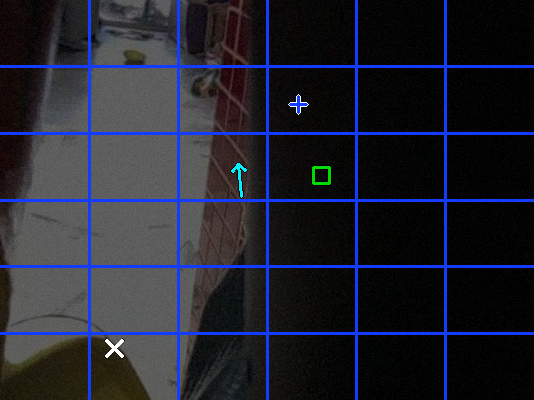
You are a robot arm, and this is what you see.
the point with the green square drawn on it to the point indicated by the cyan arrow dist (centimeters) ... 51.5
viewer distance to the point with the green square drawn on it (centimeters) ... 6.9
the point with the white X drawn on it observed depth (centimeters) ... 56.3
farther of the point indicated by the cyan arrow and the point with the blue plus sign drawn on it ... point indicated by the cyan arrow
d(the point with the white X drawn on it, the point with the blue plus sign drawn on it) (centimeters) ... 54.6
